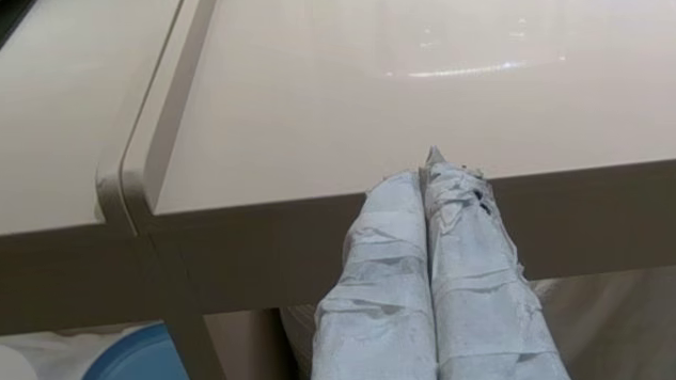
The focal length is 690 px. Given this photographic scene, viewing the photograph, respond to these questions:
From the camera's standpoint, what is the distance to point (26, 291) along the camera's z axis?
46.1 cm

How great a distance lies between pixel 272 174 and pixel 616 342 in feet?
1.388

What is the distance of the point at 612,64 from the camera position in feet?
1.616

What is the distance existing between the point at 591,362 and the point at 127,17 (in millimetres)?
573

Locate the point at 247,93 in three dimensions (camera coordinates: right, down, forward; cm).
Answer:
(-6.8, -7.3, 52.8)

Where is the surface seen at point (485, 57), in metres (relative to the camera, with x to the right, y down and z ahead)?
(0.114, -0.102, 0.526)

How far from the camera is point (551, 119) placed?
44.5cm

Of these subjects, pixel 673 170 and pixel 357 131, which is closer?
pixel 673 170

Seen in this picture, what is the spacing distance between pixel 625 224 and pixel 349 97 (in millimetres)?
210

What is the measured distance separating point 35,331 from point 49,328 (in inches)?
0.46

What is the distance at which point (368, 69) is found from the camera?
53.1 cm

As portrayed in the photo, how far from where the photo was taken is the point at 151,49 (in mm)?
571

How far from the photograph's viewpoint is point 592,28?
1.777 ft

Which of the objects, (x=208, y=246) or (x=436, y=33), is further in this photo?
(x=436, y=33)

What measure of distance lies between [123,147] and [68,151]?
69 millimetres

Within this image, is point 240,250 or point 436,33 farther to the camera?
point 436,33

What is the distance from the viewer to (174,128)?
49.1 centimetres

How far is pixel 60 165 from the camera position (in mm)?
478

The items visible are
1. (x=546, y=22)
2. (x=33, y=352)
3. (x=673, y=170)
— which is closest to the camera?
(x=673, y=170)

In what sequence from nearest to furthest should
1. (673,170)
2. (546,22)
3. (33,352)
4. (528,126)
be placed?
(673,170) < (528,126) < (546,22) < (33,352)

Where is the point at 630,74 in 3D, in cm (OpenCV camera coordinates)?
(20.8, -8.2, 47.8)

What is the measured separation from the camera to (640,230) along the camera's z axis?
1.403 ft

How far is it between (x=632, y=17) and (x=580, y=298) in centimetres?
25.7
